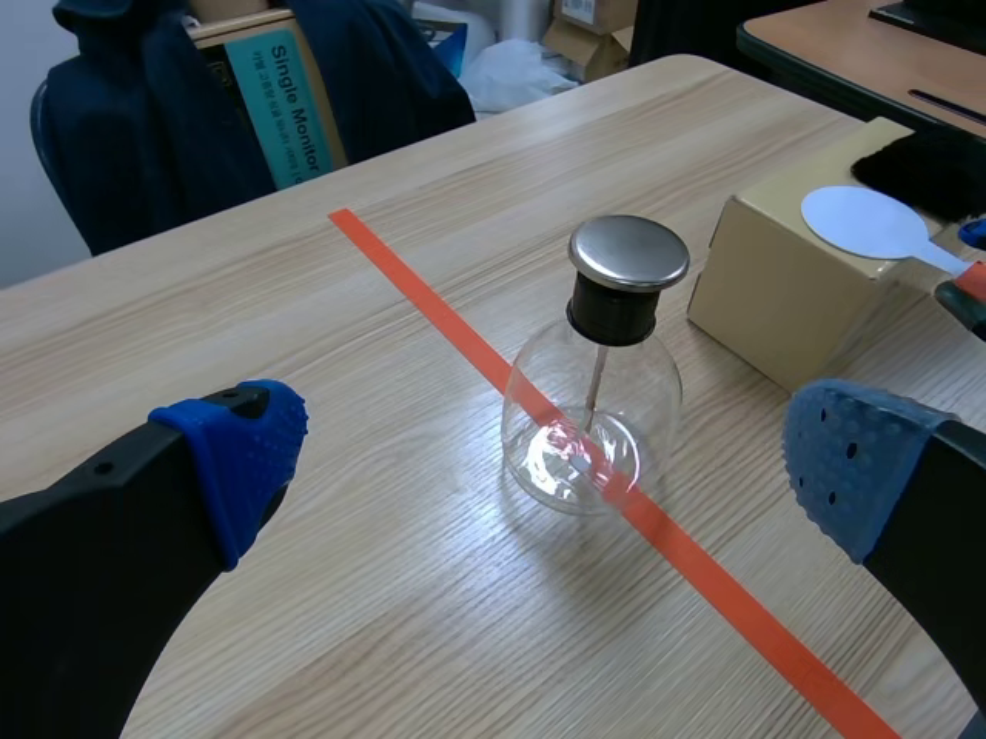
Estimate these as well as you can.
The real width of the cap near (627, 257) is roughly 4 centimetres.
